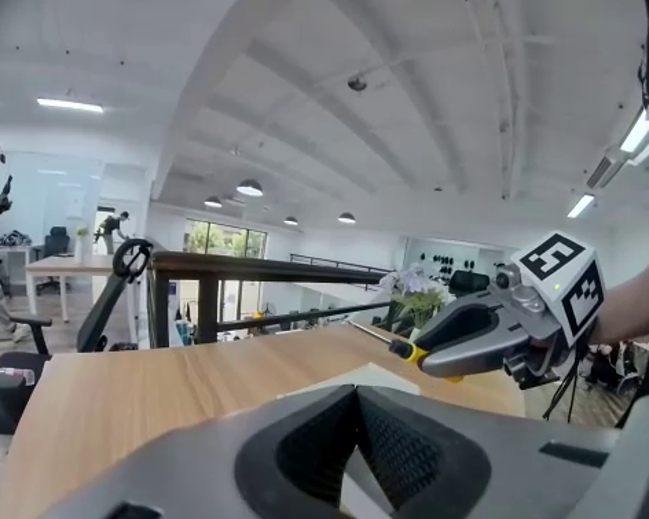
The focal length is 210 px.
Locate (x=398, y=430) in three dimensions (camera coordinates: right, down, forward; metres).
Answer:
(0.026, 0.063, 0.058)

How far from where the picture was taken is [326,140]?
13.528 ft

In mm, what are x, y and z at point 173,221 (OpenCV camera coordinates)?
(-4362, -1167, 5520)

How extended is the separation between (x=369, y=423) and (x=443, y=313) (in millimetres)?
171

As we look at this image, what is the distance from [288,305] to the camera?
6.099 m

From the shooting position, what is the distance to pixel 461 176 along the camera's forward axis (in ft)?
13.214

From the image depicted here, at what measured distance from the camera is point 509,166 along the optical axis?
9.057 ft

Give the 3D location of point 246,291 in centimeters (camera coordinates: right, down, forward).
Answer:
(-220.1, 87.6, 574.0)

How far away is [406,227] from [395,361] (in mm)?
5533

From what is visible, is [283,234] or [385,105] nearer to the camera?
[385,105]

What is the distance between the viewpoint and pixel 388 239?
232.66 inches

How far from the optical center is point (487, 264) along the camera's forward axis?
4466 millimetres

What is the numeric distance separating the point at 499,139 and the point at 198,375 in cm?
414.1

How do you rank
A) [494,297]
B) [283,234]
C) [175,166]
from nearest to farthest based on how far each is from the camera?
[494,297] < [175,166] < [283,234]

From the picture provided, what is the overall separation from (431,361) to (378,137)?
450.6cm

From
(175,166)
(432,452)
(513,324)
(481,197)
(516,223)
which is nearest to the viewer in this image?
(432,452)

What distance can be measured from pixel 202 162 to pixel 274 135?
2.281 meters

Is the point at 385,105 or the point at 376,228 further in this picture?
the point at 376,228

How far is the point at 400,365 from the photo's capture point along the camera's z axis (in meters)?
0.591

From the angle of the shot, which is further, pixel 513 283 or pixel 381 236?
pixel 381 236

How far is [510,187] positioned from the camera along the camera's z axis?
10.947 feet

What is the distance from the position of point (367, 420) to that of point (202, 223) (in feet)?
23.393

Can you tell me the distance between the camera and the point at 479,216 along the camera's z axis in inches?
174.23
